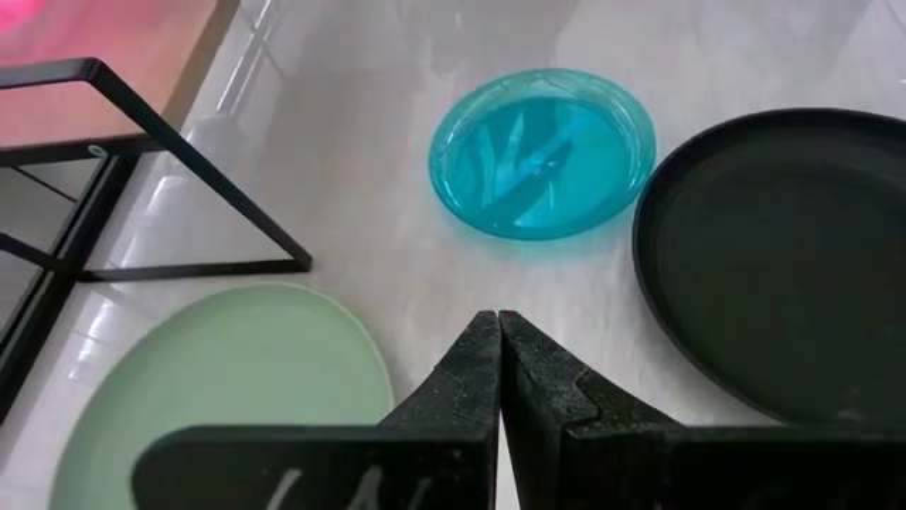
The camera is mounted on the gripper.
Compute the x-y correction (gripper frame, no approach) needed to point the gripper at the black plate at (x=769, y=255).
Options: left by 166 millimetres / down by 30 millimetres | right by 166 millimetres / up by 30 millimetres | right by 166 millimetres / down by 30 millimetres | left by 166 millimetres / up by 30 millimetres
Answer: right by 166 millimetres / down by 30 millimetres
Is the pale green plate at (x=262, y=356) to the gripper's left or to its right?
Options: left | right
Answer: left
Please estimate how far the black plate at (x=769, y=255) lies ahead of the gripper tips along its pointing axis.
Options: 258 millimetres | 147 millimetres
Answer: 147 millimetres
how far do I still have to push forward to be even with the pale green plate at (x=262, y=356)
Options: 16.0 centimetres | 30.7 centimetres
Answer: 16.0 centimetres
